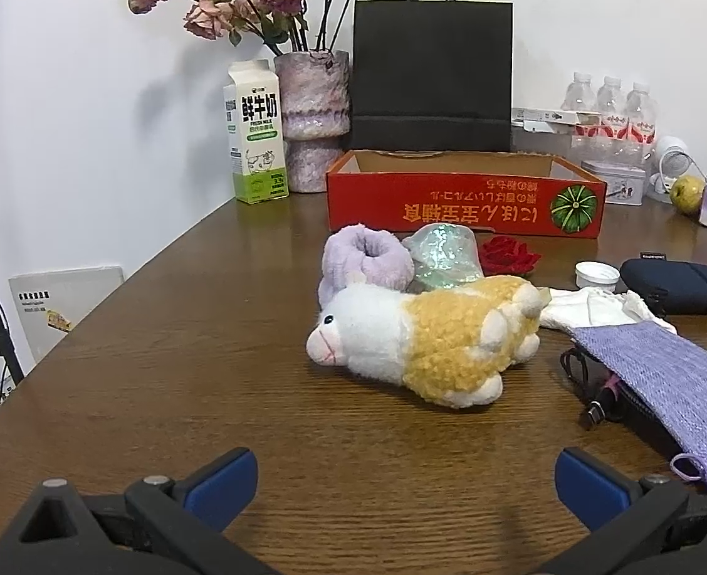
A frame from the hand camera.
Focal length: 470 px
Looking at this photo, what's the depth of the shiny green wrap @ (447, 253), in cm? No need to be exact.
approximately 33 cm

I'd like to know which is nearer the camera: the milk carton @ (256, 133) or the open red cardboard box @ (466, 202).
the open red cardboard box

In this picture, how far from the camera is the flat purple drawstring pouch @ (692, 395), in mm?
approximately 198 mm

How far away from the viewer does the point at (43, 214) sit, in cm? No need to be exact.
approximately 97 cm

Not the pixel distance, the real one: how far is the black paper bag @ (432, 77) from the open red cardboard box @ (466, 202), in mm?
approximately 294 mm

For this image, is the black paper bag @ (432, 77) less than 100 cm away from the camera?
yes

